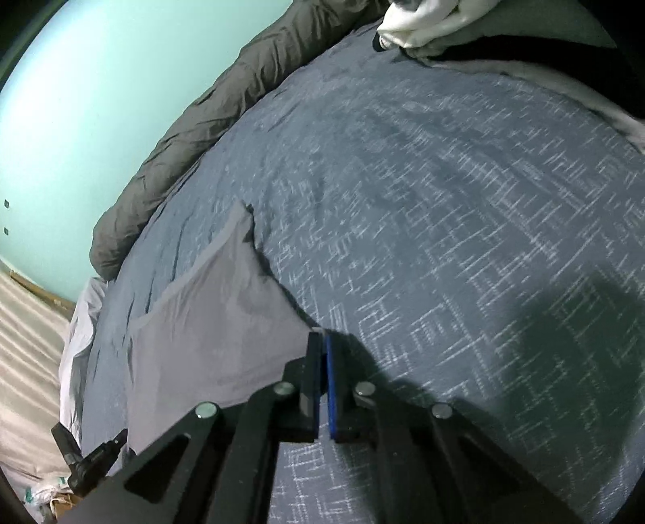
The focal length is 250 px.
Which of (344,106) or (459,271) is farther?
(344,106)

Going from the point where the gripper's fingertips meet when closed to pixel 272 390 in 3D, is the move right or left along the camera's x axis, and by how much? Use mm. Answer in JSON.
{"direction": "left", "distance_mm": 18}

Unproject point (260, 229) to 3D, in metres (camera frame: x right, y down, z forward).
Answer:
(-0.061, -0.046, 0.236)

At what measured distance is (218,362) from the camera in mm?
179

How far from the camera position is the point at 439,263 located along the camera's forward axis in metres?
0.107

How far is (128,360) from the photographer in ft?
1.141

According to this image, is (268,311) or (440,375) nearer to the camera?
(440,375)

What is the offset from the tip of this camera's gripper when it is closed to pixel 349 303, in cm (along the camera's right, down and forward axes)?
(1.4, -2.2, 0.5)

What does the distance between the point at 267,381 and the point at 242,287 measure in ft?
0.297

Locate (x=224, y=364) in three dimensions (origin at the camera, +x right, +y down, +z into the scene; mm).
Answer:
(-77, 69, 173)

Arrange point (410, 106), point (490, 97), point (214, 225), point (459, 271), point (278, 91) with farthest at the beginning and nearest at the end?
point (278, 91) → point (214, 225) → point (410, 106) → point (490, 97) → point (459, 271)

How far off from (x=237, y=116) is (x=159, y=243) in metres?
0.494

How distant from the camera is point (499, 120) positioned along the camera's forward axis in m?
0.108

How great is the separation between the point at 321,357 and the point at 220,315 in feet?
0.450

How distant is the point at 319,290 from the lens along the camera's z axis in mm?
154

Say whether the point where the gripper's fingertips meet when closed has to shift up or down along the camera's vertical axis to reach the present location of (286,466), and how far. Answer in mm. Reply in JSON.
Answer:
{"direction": "down", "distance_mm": 66}

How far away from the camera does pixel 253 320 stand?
175 millimetres

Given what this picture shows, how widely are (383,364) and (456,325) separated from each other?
3.6cm

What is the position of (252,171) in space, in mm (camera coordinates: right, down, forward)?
(-105, -159, 337)

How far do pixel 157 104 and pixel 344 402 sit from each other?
129.2cm

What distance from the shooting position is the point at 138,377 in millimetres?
282

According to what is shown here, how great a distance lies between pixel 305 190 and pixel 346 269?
0.111m

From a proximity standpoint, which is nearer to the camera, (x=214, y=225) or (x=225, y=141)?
(x=214, y=225)

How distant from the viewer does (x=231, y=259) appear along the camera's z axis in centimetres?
23.8

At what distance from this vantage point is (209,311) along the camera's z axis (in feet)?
0.728

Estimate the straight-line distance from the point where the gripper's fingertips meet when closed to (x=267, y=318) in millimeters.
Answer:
55

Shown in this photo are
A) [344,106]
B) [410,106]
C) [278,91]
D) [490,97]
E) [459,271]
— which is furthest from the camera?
[278,91]
